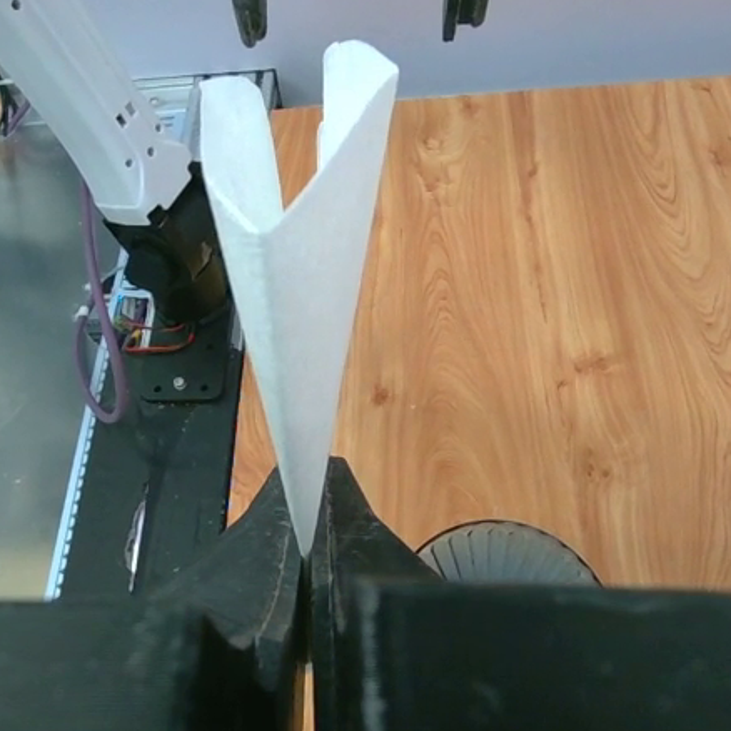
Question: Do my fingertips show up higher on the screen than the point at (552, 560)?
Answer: Yes.

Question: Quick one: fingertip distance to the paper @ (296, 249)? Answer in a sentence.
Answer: Measured from the fingertips, the paper @ (296, 249) is 7 cm away.

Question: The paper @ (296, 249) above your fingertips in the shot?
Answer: Yes.

